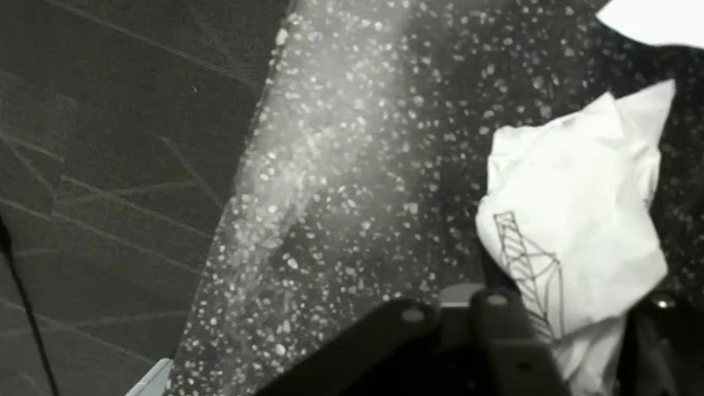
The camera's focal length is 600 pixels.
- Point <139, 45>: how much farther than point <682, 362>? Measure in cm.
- 99.8 centimeters
